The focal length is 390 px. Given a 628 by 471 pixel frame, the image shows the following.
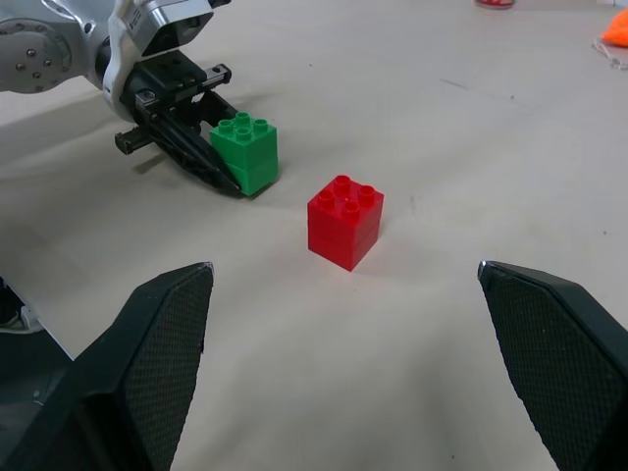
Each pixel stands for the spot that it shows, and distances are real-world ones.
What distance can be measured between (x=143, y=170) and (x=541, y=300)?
0.270 metres

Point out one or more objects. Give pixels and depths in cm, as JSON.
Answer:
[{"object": "red cube", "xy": [343, 221], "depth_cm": 19.8}]

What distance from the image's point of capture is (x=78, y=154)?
0.960 ft

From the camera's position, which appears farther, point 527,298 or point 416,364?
point 416,364

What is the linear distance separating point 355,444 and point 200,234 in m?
0.145

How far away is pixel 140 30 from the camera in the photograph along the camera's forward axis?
22.2cm

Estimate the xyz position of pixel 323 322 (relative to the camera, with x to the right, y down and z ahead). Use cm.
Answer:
(0.5, 4.3, 19.3)

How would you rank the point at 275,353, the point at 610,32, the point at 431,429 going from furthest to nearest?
the point at 610,32, the point at 275,353, the point at 431,429

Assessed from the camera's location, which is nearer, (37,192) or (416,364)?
(416,364)

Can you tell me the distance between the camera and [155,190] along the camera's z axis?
264 millimetres

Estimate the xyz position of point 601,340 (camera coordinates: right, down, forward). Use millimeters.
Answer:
(46, 17, 62)

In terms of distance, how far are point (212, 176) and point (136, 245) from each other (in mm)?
63

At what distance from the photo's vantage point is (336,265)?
0.219m

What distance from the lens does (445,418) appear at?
0.156m

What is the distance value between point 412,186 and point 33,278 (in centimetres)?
23.5

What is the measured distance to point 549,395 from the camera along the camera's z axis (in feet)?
0.238

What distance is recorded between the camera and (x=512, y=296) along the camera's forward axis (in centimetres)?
8.6

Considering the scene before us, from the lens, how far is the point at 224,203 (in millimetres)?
255
